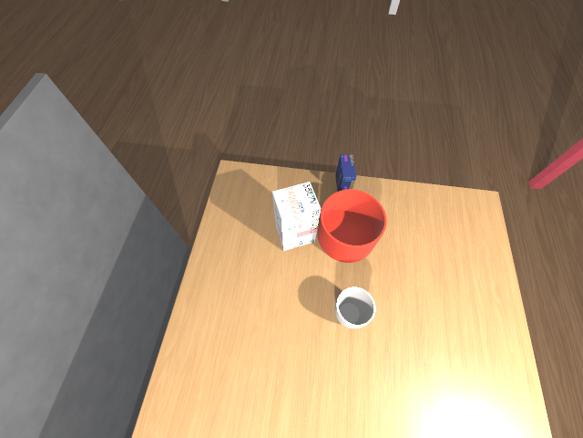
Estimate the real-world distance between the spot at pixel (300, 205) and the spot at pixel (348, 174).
17 cm
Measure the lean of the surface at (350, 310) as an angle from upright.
90°
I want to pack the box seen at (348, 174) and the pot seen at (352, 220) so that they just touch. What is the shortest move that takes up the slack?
3 cm
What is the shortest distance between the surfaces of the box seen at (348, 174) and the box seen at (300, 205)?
9 cm
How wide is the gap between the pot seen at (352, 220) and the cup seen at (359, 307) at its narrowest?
7 cm
